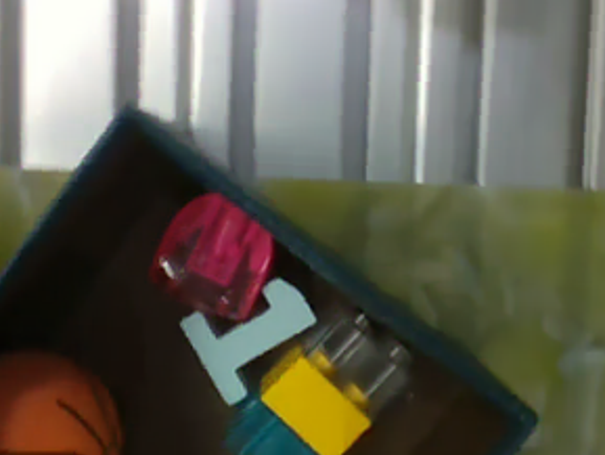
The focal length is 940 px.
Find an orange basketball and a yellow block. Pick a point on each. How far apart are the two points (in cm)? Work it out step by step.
Orange basketball: pixel (42, 432), depth ≈ 27.0 cm
Yellow block: pixel (302, 395), depth ≈ 29.5 cm
Difference in the image plane ≈ 7.4 cm
Depth difference = 29.5 − 27.0 = 2.5 cm
Distance = √(difference in the image plane² + depth difference²) = √(7.4² + 2.5²) = 7.8 cm
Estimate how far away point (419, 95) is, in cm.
32.9
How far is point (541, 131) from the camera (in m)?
0.331
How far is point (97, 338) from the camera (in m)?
0.322
